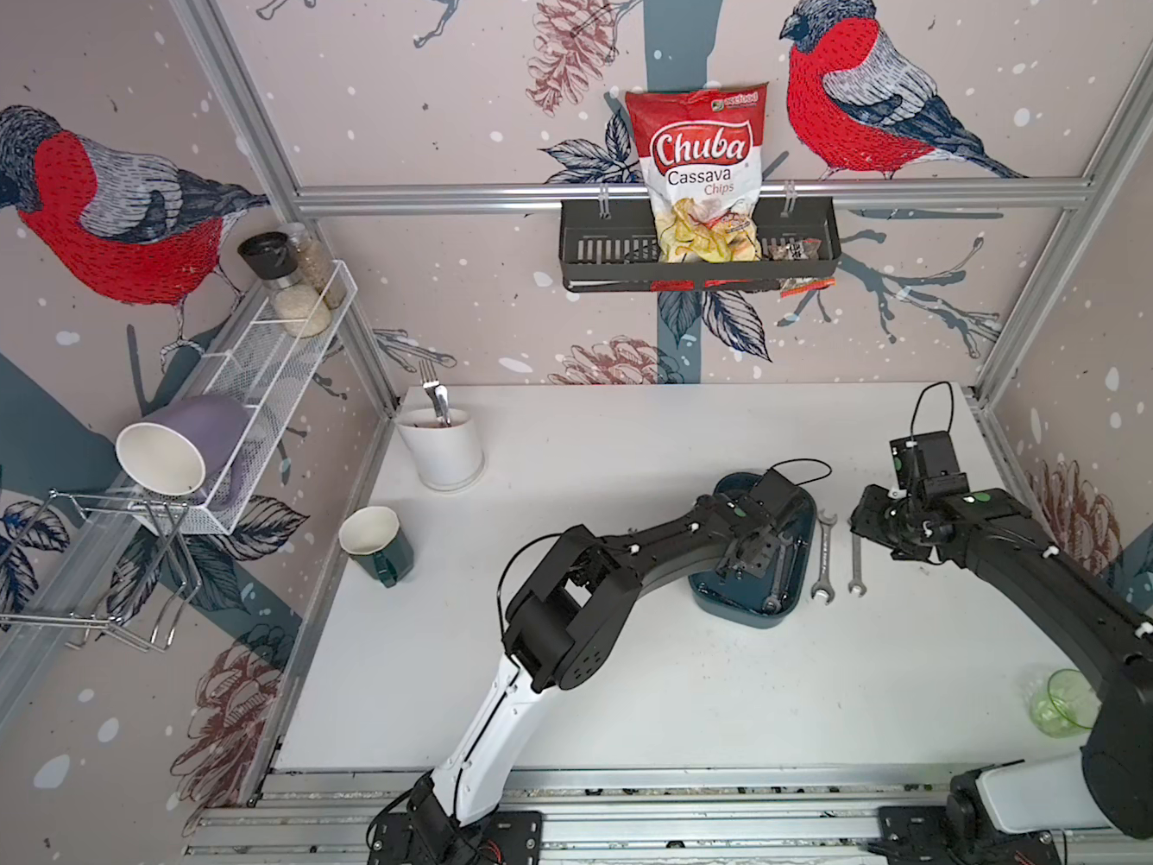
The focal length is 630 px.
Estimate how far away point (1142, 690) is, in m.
0.423
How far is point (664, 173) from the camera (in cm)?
83.2
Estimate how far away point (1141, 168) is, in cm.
88.7
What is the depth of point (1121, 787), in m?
0.443
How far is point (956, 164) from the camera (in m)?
0.950
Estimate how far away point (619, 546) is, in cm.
60.6
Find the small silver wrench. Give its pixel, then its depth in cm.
(856, 584), 97.2 cm
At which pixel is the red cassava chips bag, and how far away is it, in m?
(699, 150), 0.815 m
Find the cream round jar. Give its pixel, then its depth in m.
(300, 310), 0.847 m
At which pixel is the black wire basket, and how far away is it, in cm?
(606, 244), 96.1 cm
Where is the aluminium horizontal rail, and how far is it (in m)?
(1069, 197), 0.952 m
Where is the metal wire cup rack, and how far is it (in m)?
(121, 568), 0.675 m
